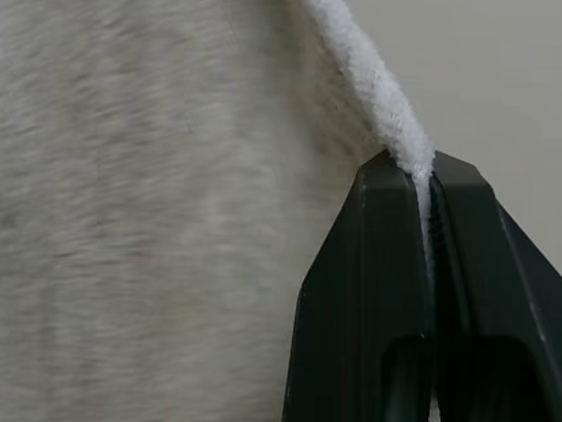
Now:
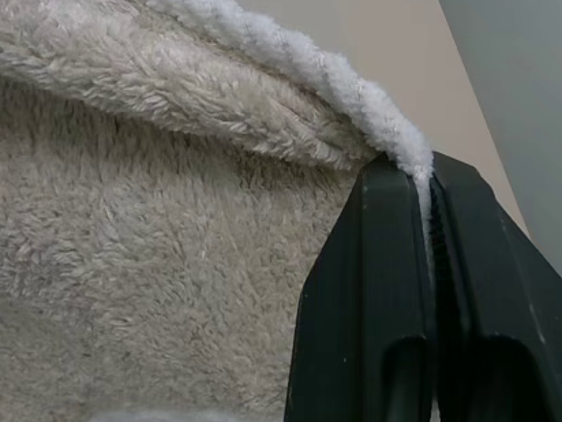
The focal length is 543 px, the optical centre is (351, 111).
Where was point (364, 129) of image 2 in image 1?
moved
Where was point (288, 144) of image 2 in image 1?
moved
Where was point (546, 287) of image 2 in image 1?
on the gripper
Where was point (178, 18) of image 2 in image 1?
moved
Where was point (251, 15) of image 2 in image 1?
moved
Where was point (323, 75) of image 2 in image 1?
moved
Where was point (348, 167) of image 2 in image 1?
moved
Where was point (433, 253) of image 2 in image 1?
on the gripper
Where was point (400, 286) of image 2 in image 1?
on the gripper
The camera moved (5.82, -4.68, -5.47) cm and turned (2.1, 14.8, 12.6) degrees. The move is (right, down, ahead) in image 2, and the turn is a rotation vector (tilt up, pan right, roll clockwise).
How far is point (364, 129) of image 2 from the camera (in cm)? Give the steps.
Same point in image 1: it moved, so can't triangulate
Estimated depth ≈ 8.3 cm
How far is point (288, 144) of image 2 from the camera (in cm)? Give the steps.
Same point in image 1: it moved, so can't triangulate
Estimated depth ≈ 8.8 cm
